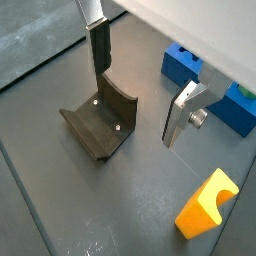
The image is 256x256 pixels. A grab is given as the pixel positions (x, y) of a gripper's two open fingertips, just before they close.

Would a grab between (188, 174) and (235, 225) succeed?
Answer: Yes

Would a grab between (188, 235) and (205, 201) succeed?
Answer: No

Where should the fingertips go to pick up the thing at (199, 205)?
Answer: [[183, 177], [225, 227]]

